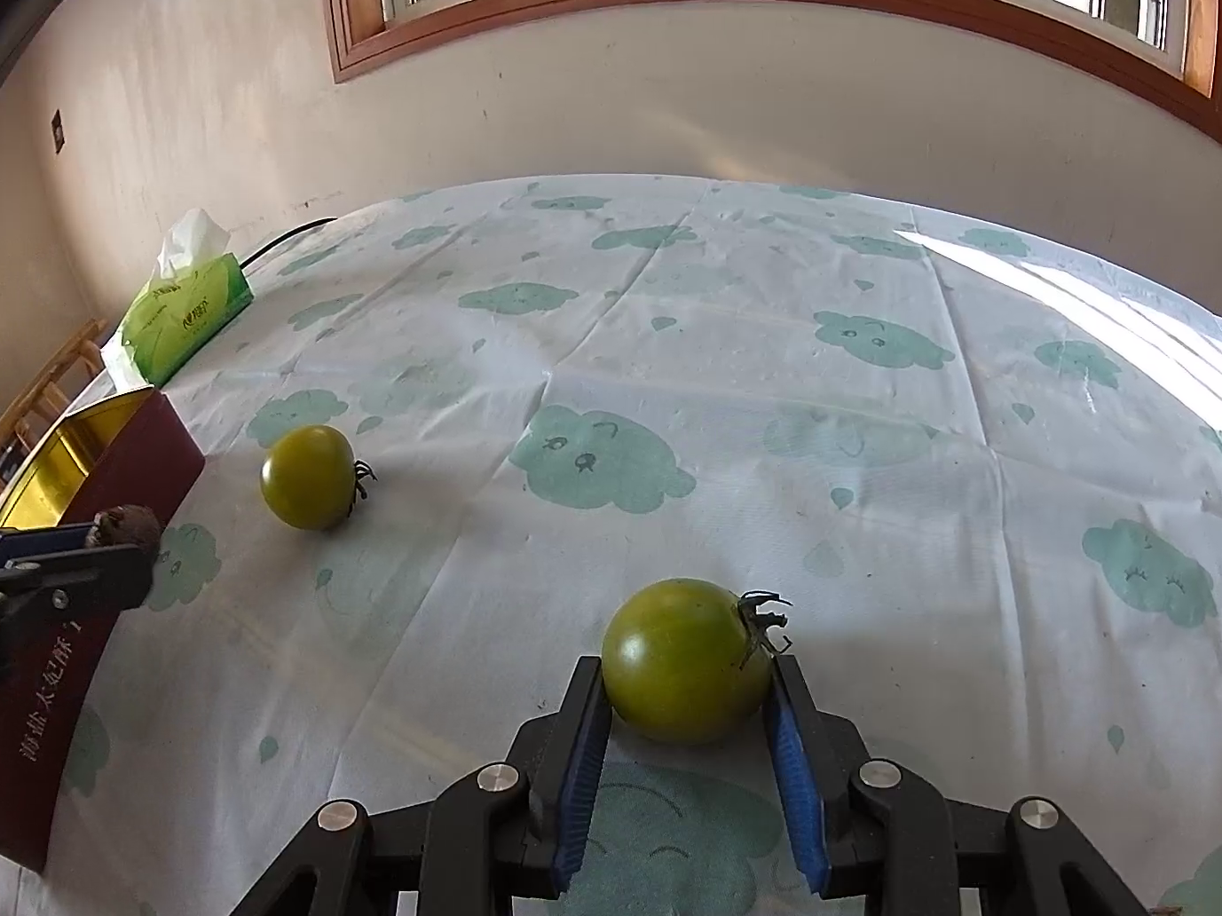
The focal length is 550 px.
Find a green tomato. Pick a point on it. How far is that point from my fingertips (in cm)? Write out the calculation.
Where the fingertips would meet: at (688, 685), depth: about 12.9 cm
Green tomato: at (685, 645), depth: about 10.1 cm
Ahead = object depth - fingertip depth = 10.1 - 12.9 = -2.8 cm
Right of the fingertips: about -0.1 cm
Down from the fingertips: about -1.6 cm
Straight-line distance = sqrt(ahead^2 + right^2 + down^2) = sqrt((-2.8)^2 + (-0.1)^2 + (-1.6)^2) = 3.2 cm
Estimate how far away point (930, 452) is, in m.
0.179
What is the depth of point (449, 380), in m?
0.217
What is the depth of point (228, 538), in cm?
16.4
